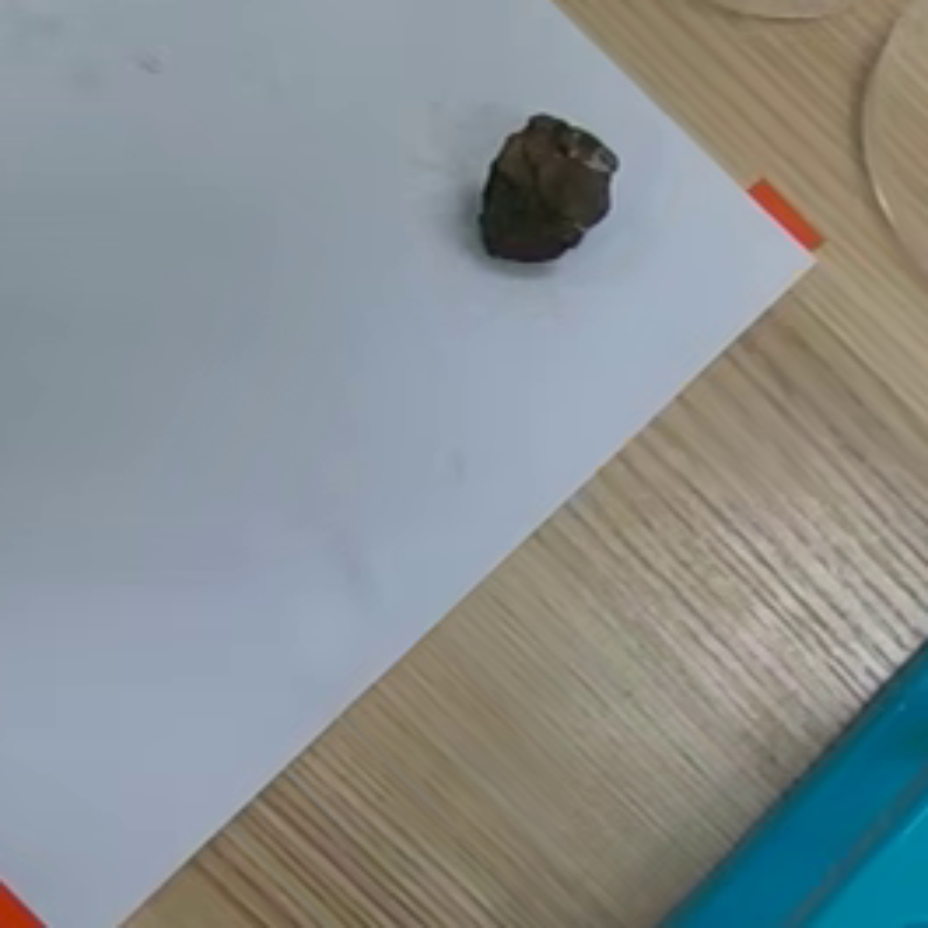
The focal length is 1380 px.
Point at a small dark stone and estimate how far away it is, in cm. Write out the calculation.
Position in the image: (548, 190)
Opposite edges: (532, 259), (566, 123)
Size in pixels = sqrt((566 - 532)**2 + (259 - 123)**2) = 140 px
True size ~ 2.6 cm
Depth = focal length * true size / size in pixels = 1380 * 2.6 / 140 = 25.6 cm
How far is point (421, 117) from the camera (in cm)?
28.2
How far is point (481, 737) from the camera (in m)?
0.257
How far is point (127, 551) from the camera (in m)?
0.251
